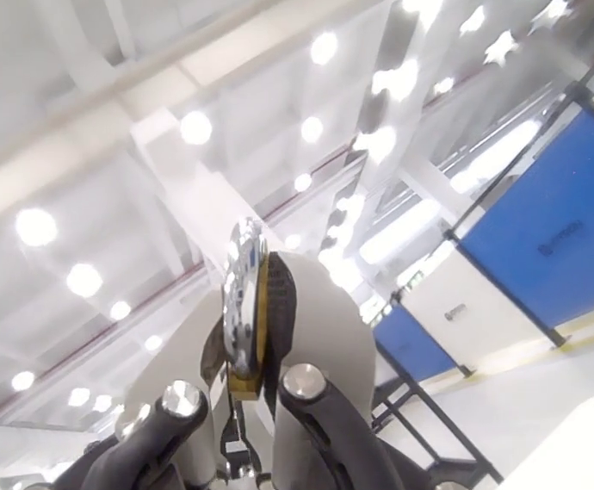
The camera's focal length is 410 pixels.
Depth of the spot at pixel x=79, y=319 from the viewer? 4.33 metres
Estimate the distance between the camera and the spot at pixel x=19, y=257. 3.19 metres
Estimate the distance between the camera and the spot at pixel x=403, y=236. 5.86 metres
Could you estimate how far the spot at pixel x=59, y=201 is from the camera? 3.14 metres
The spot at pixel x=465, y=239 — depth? 3.09 metres
